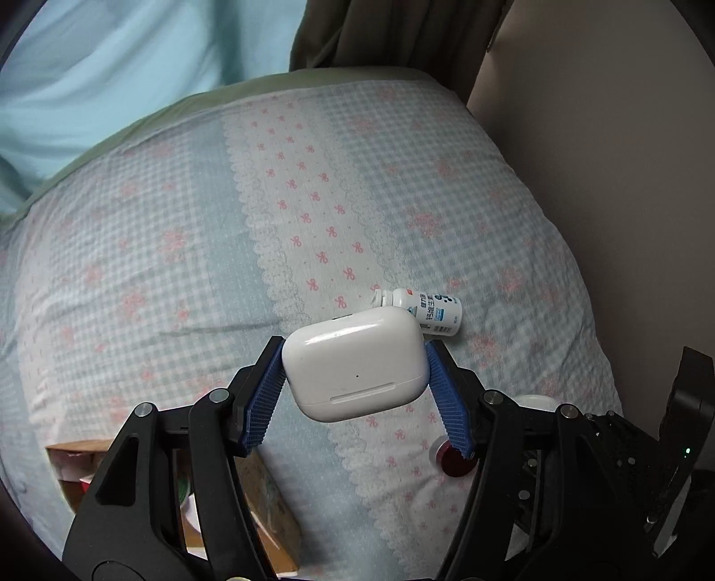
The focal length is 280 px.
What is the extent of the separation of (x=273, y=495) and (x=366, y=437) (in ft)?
0.441

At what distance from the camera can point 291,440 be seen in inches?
10.82

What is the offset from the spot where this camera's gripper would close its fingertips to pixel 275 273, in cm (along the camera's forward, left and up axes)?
(19.9, 10.0, 3.5)

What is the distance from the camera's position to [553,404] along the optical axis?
0.162 metres

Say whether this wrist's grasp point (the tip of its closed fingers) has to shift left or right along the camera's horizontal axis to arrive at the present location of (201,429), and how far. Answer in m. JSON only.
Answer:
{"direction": "left", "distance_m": 0.041}

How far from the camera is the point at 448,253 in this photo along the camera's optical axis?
37.5 centimetres

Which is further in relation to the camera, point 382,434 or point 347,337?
point 382,434

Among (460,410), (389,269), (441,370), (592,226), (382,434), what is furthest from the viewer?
(592,226)

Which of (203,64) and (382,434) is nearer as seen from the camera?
(382,434)

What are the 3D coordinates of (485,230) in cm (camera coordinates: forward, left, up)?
(39.7, -20.1, 6.8)

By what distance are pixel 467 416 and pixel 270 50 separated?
86.8 centimetres

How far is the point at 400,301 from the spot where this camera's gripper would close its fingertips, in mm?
178

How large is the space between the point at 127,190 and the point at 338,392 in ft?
1.578

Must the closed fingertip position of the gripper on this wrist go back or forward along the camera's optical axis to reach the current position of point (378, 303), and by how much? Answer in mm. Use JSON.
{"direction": "forward", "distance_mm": 171}

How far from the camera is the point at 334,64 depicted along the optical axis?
0.511 meters

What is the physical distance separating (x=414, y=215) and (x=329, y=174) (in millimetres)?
139

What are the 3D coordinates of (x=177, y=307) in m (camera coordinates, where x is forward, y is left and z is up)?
(0.293, 0.228, -0.043)

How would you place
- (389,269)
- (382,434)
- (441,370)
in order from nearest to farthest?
(441,370), (382,434), (389,269)

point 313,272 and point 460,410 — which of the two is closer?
point 460,410

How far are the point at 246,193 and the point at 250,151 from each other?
3.32 inches

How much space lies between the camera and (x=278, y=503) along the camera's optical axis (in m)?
0.218

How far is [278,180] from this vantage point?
372mm

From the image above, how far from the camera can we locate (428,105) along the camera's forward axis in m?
0.480

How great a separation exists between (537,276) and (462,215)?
16.4cm

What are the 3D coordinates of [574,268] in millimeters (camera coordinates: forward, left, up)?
(413, -421, 9)

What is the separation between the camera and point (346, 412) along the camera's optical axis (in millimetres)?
95

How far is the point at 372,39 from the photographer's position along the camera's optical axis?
46.4cm
